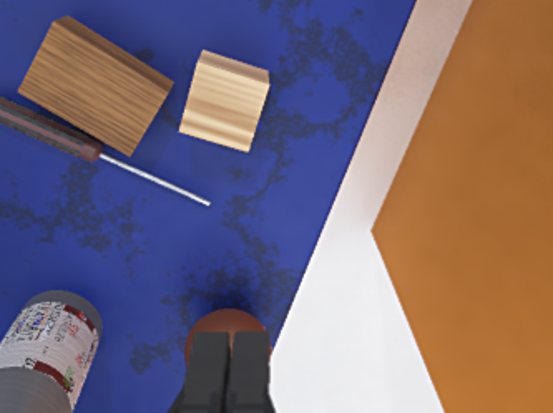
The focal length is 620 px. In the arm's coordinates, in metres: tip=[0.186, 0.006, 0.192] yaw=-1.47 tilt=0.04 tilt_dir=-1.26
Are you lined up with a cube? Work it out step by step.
Cube: pixel (225, 102)
Where the gripper would land: (243, 134)
Error right in the image ≈ -0.009 m
Error up in the image ≈ 0.017 m
Image right, in the arm's axes = (cos(yaw), sin(yaw)) = (cos(-1.47), sin(-1.47)) = (0.101, -0.995)
Image up, in the arm's axes = (-sin(yaw), cos(yaw)) = (0.995, 0.101)
Move = error right × image right + error up × image up = -0.009 × (0.101, -0.995) + 0.017 × (0.995, 0.101) = (0.016, 0.011) m
Goal = tip + move = (0.186, 0.006) + (0.016, 0.011) = (0.202, 0.017) m
Distance to move = √(0.016² + 0.011²) = 0.019 m
Lined up (within 0.02 m)? 0.019 < 0.02, so yes
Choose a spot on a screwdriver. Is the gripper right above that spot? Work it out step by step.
Screwdriver: pixel (58, 136)
Where the gripper would land: (243, 134)
Error right in the image ≈ -0.106 m
Error up in the image ≈ -0.008 m
Image right, in the arm's axes = (cos(yaw), sin(yaw)) = (cos(-1.47), sin(-1.47)) = (0.101, -0.995)
Image up, in the arm's axes = (-sin(yaw), cos(yaw)) = (0.995, 0.101)
Move = error right × image right + error up × image up = -0.106 × (0.101, -0.995) + (-0.008) × (0.995, 0.101) = (-0.019, 0.105) m
Goal = tip + move = (0.186, 0.006) + (-0.019, 0.105) = (0.167, 0.111) m
Distance to move = √((-0.019)² + 0.105²) = 0.107 m
Lined up (within 0.02 m)? 0.107 ≥ 0.02, so no
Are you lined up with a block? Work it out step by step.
Block: pixel (95, 85)
Where the gripper would land: (243, 134)
Error right in the image ≈ -0.079 m
Error up in the image ≈ 0.024 m
Image right, in the arm's axes = (cos(yaw), sin(yaw)) = (cos(-1.47), sin(-1.47)) = (0.101, -0.995)
Image up, in the arm's axes = (-sin(yaw), cos(yaw)) = (0.995, 0.101)
Move = error right × image right + error up × image up = -0.079 × (0.101, -0.995) + 0.024 × (0.995, 0.101) = (0.016, 0.081) m
Goal = tip + move = (0.186, 0.006) + (0.016, 0.081) = (0.202, 0.087) m
Distance to move = √(0.016² + 0.081²) = 0.083 m
Lined up (within 0.02 m)? 0.083 ≥ 0.02, so no
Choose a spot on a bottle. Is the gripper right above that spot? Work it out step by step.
Bottle: pixel (25, 395)
Where the gripper would land: (243, 134)
Error right in the image ≈ -0.117 m
Error up in the image ≈ -0.123 m
Image right, in the arm's axes = (cos(yaw), sin(yaw)) = (cos(-1.47), sin(-1.47)) = (0.101, -0.995)
Image up, in the arm's axes = (-sin(yaw), cos(yaw)) = (0.995, 0.101)
Move = error right × image right + error up × image up = -0.117 × (0.101, -0.995) + (-0.123) × (0.995, 0.101) = (-0.134, 0.104) m
Goal = tip + move = (0.186, 0.006) + (-0.134, 0.104) = (0.052, 0.110) m
Distance to move = √((-0.134)² + 0.104²) = 0.170 m
Lined up (within 0.02 m)? 0.170 ≥ 0.02, so no
